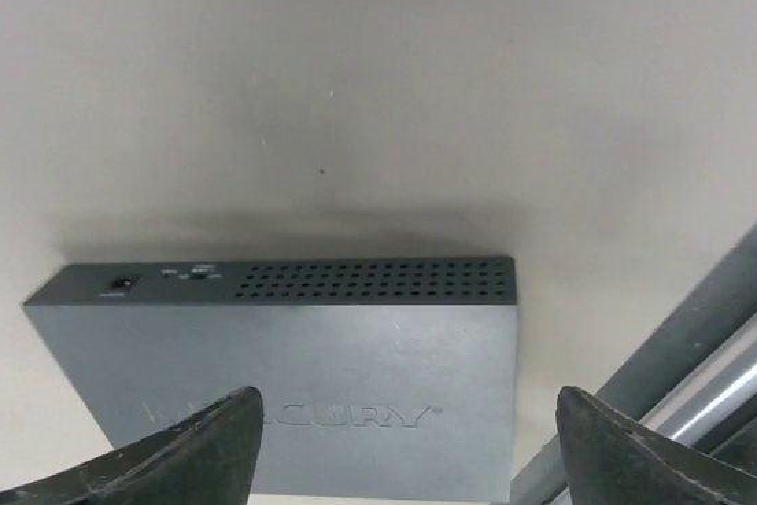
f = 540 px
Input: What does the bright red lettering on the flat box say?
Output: The lettering isn't red; it is the same grey as the box and appears to read MERCURY, though partly covered.
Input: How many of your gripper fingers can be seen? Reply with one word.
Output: Two
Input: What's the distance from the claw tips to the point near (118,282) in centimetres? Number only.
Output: 10.8
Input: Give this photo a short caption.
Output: Grey Mercury box on a pale surface
